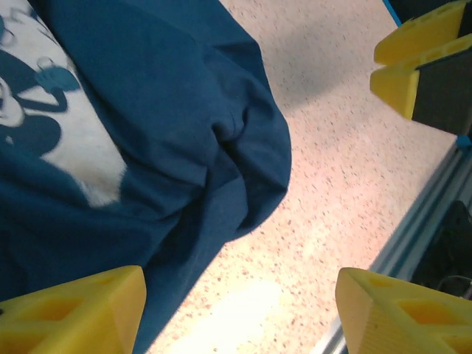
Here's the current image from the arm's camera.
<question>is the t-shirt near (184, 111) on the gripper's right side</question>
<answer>No.</answer>
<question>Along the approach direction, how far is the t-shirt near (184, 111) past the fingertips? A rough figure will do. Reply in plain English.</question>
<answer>Counting only the direction the gripper points, the t-shirt near (184, 111) is ahead of the jaw tips by 12 cm.</answer>
